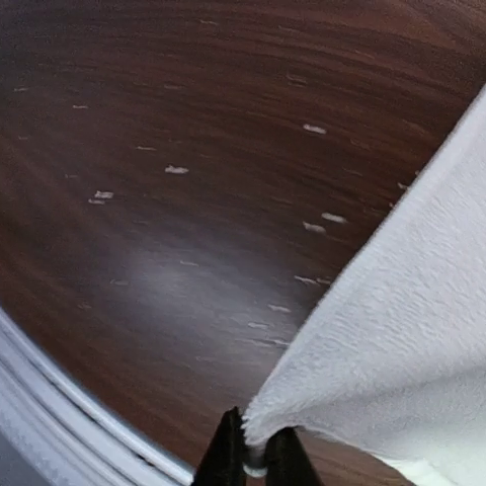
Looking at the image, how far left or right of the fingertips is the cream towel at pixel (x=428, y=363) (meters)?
0.078 meters to the right
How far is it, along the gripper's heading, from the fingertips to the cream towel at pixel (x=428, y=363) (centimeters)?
About 3.7 centimeters
